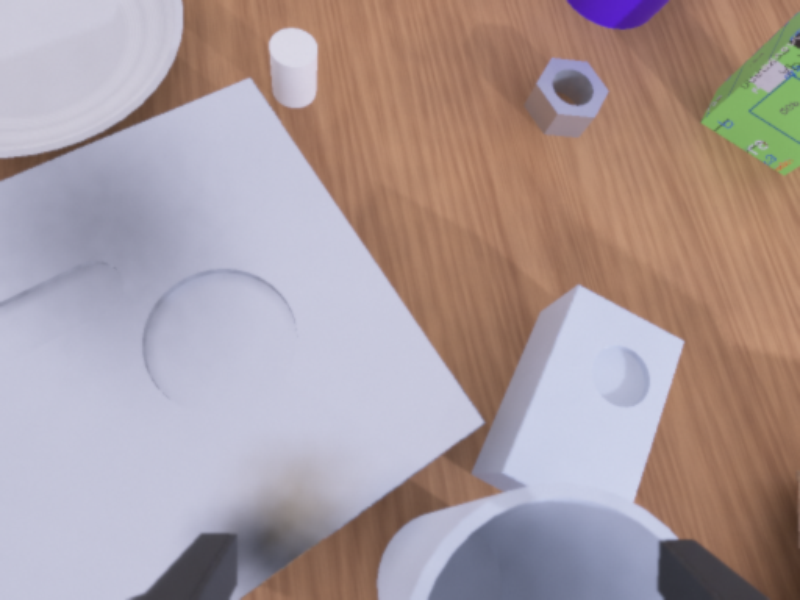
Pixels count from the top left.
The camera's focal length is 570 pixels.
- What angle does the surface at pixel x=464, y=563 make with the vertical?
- 90°
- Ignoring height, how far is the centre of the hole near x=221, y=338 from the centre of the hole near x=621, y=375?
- 14.5 centimeters
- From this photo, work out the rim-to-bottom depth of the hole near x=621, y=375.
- 0.4 centimeters
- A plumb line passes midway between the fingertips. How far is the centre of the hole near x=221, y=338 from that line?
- 8.6 centimeters
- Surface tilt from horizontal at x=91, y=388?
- 0°
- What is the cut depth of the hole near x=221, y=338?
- 0.4 centimeters
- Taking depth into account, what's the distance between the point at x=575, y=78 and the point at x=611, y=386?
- 15.8 centimeters
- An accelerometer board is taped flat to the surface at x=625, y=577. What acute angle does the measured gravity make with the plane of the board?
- 6°
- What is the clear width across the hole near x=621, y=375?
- 2.3 centimeters
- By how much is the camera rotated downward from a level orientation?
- 70°
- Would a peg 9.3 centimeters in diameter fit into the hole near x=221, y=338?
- no
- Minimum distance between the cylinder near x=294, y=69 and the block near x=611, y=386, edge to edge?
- 14.4 centimeters
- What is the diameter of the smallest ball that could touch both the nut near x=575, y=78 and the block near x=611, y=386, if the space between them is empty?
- 9.3 centimeters
